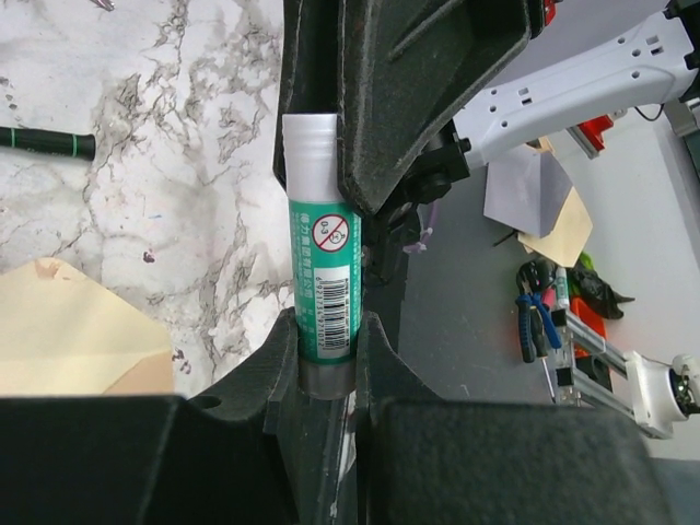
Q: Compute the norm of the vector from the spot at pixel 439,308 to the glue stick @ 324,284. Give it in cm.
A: 46.1
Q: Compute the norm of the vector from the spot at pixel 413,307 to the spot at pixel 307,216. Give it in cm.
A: 42.9
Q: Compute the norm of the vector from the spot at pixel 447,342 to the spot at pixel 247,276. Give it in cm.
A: 28.7
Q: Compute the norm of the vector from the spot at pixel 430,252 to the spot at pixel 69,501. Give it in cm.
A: 57.4
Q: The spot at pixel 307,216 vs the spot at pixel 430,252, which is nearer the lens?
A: spot at pixel 307,216
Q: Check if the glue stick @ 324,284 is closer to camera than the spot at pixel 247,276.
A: Yes
